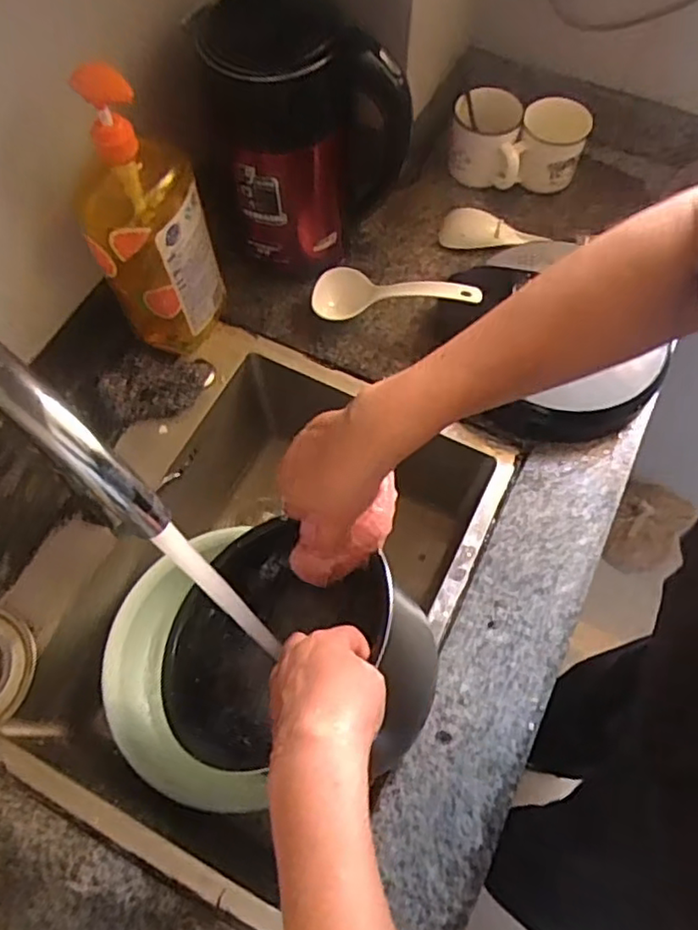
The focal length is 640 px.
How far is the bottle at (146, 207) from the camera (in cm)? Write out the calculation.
Edges: (99, 62), (179, 353)
True size ≈ 28.6 cm
Size in pixels = √((179 - 99)² + (353 - 62)²) = 302 px
Distance from the camera = focal length × true size / size in pixels = 640 × 28.6 / 302 = 60.6 cm
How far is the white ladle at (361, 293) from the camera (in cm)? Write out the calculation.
Edges: (311, 309), (478, 287)
True size ≈ 18.6 cm
Size in pixels = √((478 - 311)² + (309 - 287)²) = 168 px
Distance from the camera = focal length × true size / size in pixels = 640 × 18.6 / 168 = 70.9 cm
